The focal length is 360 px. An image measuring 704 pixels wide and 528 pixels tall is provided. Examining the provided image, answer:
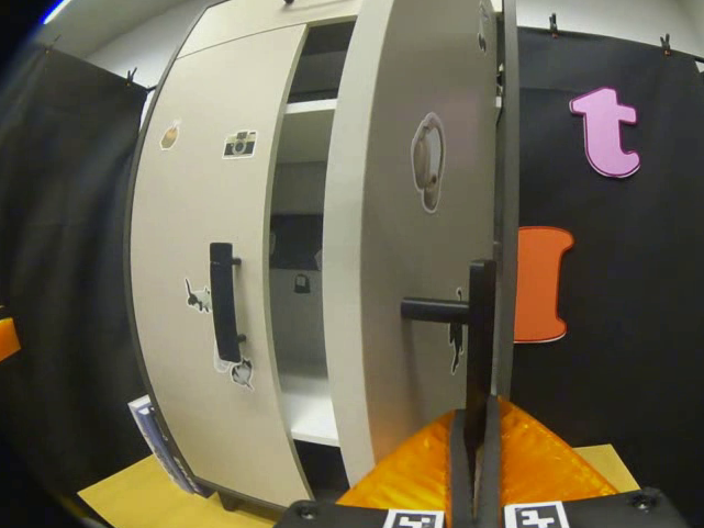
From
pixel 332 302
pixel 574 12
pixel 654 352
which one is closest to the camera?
pixel 332 302

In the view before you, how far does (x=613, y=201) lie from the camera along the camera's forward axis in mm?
277

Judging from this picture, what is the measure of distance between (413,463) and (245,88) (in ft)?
0.72

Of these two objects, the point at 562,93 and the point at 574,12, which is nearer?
the point at 562,93

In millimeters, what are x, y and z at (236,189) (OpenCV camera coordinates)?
(-65, -44, 181)

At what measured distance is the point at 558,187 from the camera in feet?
0.98

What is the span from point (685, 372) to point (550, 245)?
0.789ft

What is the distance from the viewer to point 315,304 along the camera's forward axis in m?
0.32

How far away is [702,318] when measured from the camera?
22.9cm

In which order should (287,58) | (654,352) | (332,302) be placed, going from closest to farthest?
(332,302)
(287,58)
(654,352)

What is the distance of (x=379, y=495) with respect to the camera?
0.244ft

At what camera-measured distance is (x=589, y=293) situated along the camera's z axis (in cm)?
29.4

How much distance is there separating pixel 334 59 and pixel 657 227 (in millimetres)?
355

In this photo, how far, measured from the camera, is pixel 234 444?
7.84 inches

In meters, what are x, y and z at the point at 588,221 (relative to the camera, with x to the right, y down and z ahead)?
(0.232, -0.050, 0.290)

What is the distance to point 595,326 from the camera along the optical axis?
0.29 metres

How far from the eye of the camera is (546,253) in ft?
1.00

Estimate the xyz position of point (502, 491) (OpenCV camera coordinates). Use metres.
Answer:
(0.031, 0.065, 0.064)

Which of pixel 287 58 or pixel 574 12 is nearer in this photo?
pixel 287 58

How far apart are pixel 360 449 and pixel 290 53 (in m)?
0.22

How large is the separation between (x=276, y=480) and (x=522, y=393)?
0.27 m

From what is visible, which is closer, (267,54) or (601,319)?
(267,54)

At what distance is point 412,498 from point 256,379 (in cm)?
13.1
